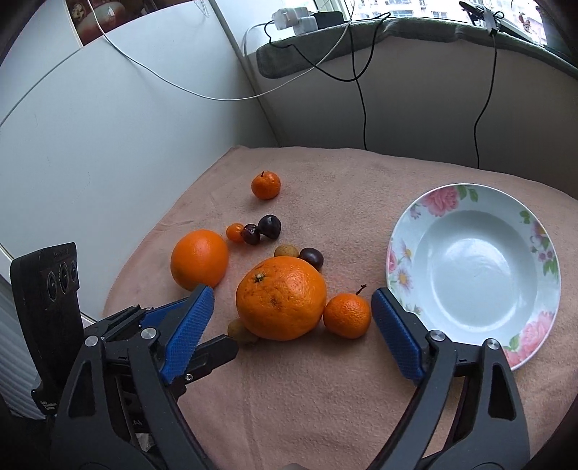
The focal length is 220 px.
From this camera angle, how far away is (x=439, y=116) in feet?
0.969

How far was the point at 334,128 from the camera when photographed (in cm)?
45.2

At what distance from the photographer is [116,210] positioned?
0.294 meters

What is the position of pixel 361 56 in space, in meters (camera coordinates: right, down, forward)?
(0.124, -0.302, 0.291)

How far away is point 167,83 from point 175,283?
35.7 cm

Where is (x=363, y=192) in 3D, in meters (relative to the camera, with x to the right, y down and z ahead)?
(0.088, -0.043, 0.256)

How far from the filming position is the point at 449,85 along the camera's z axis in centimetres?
24.0

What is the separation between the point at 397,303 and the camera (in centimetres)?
9.0

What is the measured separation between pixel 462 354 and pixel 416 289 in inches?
3.94

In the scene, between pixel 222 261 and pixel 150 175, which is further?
pixel 150 175

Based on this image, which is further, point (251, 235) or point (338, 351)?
point (251, 235)

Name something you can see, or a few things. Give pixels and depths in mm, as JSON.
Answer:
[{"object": "pink cloth", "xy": [325, 398], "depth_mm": 131}, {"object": "rough-skinned orange", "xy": [281, 298], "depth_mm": 146}]

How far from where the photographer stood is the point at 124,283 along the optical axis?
11.98 inches

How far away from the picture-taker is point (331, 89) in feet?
1.235

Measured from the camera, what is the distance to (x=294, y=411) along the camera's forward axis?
129mm

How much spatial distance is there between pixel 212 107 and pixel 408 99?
39.0 cm

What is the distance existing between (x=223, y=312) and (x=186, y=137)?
1.119 ft

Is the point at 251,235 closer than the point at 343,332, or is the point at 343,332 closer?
the point at 343,332
